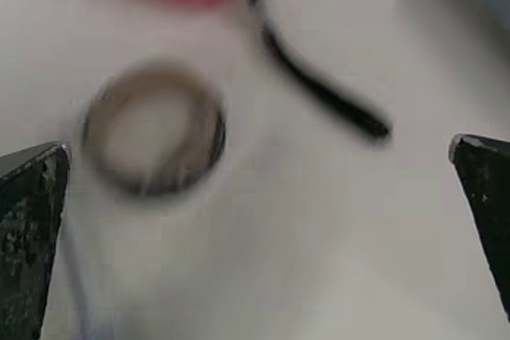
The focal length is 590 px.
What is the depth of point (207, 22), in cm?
18.2
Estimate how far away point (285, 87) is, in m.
0.168
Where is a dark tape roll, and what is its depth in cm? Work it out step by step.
Location: (197, 154)
Edge pixels: (107, 179), (204, 82)
Size in the image = √((204 − 107)² + (179 − 82)²) = 137 px
Real size ≈ 3.9 cm
Distance = focal length × real size ÷ size in the image = 590 × 3.9 ÷ 137 = 16.8 cm
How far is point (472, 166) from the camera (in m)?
0.096
